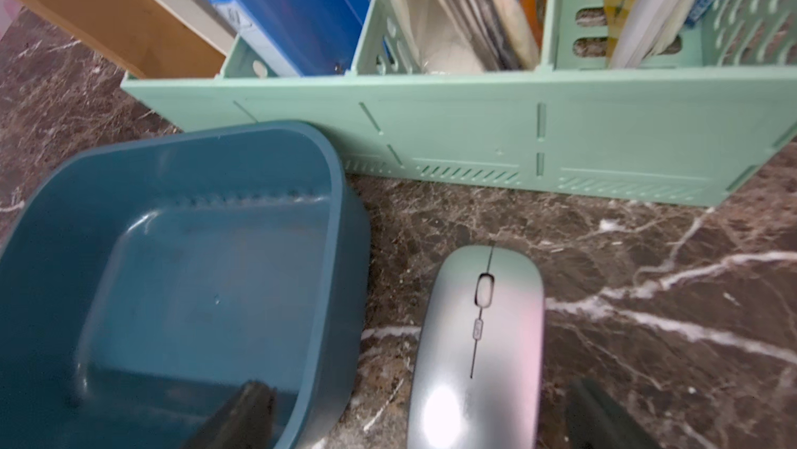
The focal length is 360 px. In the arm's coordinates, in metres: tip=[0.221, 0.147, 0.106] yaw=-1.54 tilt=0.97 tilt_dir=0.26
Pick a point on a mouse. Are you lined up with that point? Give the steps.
Mouse: at (475, 397)
Spot straight below the gripper: (466, 399)
Gap right in the image ≈ 0.004 m
Gap up in the image ≈ 0.001 m
Image right, in the arm's axes = (cos(yaw), sin(yaw)) = (cos(-1.54), sin(-1.54)) = (0.031, -1.000)
Image up, in the arm's axes = (-sin(yaw), cos(yaw)) = (1.000, 0.031)
Move = gap right × image right + gap up × image up = 0.004 × (0.031, -1.000) + 0.001 × (1.000, 0.031) = (0.001, -0.004) m
New position = tip + move = (0.221, 0.147) + (0.001, -0.004) = (0.222, 0.143) m
Length of the move = √(0.001² + (-0.004)²) = 0.004 m
Lined up (within 0.02 m)? 0.004 < 0.02, so yes
